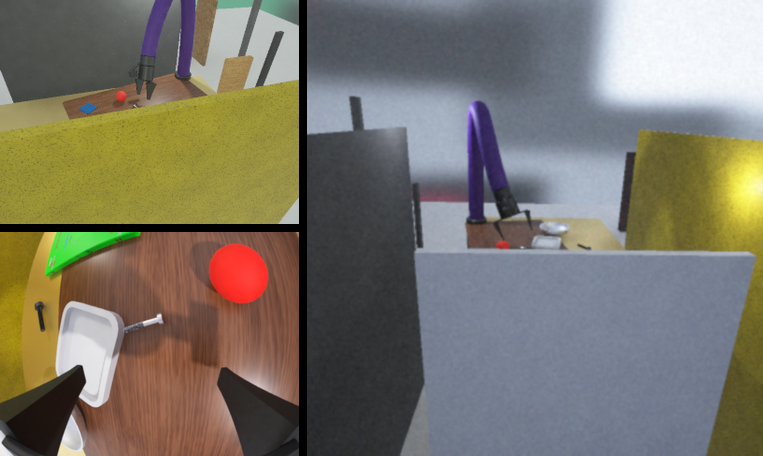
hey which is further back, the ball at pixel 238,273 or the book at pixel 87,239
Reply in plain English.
It's the book.
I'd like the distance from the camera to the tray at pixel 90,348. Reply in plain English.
16.4 centimetres, roughly.
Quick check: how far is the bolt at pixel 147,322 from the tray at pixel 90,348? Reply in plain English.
About 8.2 centimetres apart.
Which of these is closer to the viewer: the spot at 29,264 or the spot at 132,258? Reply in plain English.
I'd say the spot at 132,258.
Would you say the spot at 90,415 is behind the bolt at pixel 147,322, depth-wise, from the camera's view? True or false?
true
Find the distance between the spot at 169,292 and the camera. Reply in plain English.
Roughly 12.8 centimetres.
